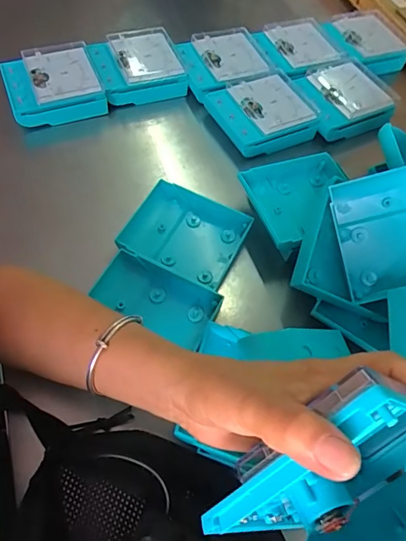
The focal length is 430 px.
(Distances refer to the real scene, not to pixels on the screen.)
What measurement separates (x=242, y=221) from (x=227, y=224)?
1.8 centimetres

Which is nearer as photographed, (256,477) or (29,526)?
(256,477)

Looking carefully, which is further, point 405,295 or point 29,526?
point 405,295

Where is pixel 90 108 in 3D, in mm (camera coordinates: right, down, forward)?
(-143, -204, 531)

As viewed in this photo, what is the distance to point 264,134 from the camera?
520mm

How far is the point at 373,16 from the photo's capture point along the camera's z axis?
26.88 inches

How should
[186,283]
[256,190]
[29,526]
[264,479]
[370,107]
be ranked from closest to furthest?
1. [264,479]
2. [29,526]
3. [186,283]
4. [256,190]
5. [370,107]

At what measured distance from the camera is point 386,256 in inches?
16.62

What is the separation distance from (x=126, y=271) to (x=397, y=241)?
26.3 cm

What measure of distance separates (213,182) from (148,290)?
0.537 ft

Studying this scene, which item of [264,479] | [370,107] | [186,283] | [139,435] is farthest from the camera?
[370,107]

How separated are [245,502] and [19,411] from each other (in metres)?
0.237

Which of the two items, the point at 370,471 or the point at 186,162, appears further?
the point at 186,162

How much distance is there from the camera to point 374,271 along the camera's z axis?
42.5 cm

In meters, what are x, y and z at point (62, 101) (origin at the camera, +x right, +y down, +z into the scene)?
(-0.171, -0.207, 0.510)

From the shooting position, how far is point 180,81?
0.563 m

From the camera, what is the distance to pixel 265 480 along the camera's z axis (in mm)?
207

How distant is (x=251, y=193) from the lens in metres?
0.478

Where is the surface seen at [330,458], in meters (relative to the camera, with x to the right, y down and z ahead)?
(0.052, 0.077, 0.180)

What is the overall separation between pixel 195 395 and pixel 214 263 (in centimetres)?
23.1

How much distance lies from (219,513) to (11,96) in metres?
0.495

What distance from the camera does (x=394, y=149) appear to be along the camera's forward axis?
0.456m

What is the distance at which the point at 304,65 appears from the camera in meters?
0.599
